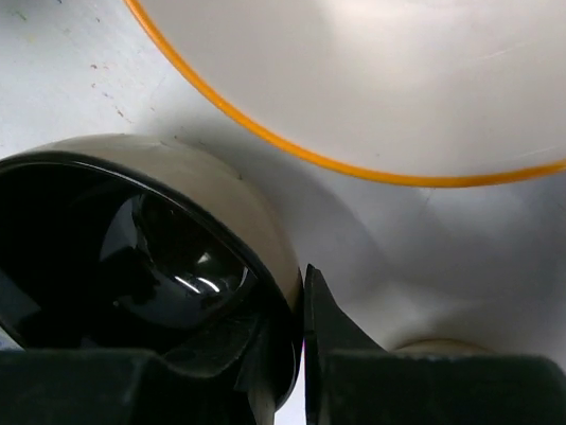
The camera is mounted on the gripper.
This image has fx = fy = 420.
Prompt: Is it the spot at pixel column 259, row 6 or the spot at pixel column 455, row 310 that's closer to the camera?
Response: The spot at pixel column 259, row 6

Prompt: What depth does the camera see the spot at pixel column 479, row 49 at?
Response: 3.8 inches

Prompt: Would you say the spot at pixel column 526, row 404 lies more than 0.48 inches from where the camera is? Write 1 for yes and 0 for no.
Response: 1

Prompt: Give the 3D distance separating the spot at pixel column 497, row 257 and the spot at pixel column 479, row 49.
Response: 3.1 inches

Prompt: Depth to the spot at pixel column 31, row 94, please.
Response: 6.7 inches

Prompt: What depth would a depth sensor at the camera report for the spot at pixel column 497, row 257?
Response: 5.7 inches

